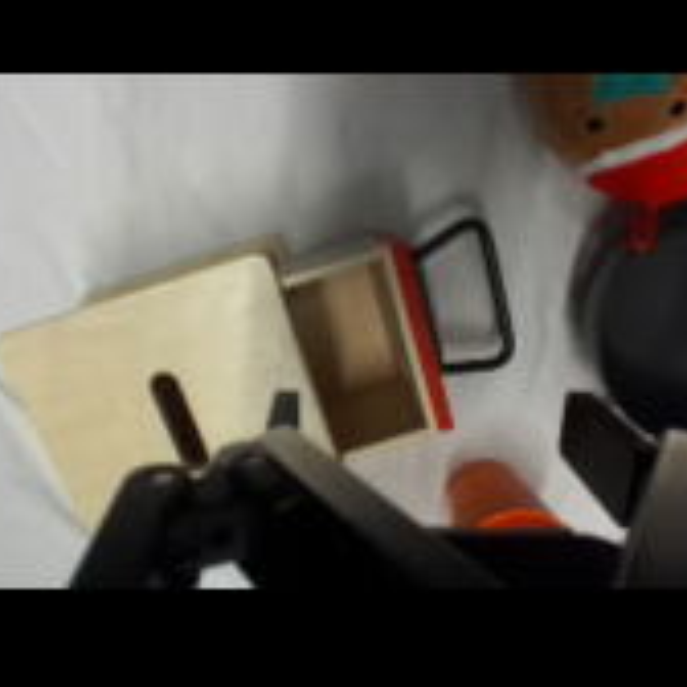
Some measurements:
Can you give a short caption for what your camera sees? A robot gripper hovers near a wooden box with its red-fronted drawer pulled open.
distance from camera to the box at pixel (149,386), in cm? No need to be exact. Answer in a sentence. The estimated depth of the box at pixel (149,386) from the camera is 27cm.
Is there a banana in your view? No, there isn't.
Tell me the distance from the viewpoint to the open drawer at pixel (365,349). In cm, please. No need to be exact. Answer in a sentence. The depth of the open drawer at pixel (365,349) is 38cm.
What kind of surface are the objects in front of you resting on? They are resting on a white, slightly wrinkled cloth.
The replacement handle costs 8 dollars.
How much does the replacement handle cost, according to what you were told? 8 dollars
